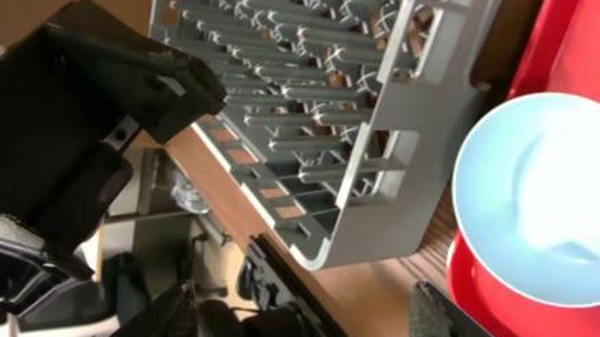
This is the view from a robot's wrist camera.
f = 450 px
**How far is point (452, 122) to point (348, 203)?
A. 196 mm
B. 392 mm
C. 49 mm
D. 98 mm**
D

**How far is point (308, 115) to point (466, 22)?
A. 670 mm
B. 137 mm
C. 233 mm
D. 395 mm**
C

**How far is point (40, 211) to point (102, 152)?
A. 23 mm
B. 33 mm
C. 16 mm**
B

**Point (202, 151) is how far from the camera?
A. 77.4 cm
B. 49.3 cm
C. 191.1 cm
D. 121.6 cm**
A

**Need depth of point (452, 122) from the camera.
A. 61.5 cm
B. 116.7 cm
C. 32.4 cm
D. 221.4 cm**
C

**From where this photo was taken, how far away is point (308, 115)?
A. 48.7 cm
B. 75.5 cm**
A

